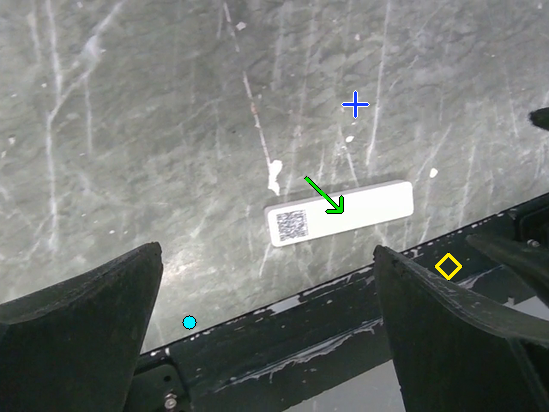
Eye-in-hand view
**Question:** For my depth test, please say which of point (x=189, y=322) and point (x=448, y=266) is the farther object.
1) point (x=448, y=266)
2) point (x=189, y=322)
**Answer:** 1) point (x=448, y=266)

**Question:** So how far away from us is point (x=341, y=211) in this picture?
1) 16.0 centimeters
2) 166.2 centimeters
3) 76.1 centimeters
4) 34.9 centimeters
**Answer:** 4) 34.9 centimeters

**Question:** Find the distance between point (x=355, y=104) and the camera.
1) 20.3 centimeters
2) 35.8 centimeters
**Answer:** 2) 35.8 centimeters

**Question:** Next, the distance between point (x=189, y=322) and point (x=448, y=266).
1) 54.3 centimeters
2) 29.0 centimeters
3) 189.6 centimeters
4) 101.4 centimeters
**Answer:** 2) 29.0 centimeters

